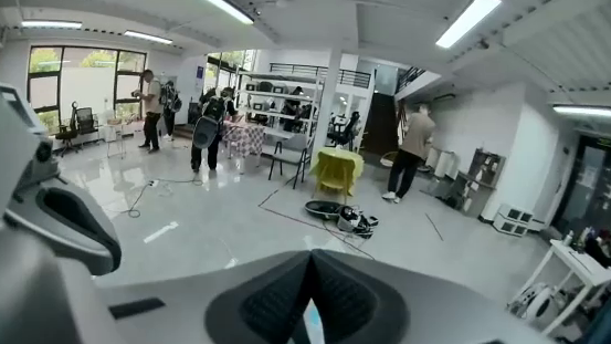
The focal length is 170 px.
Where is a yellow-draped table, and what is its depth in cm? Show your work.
Location: (337, 172)
Edges: (311, 163), (359, 176)
Span in pixels = √((359 - 311)² + (176 - 163)²) = 50 px
Physical span ≈ 66.0 cm
Depth = focal length · physical span / span in pixels = 170 · 66.0 / 50 = 224.4 cm
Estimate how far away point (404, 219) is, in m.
2.211
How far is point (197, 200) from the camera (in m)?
1.754
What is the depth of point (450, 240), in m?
1.792
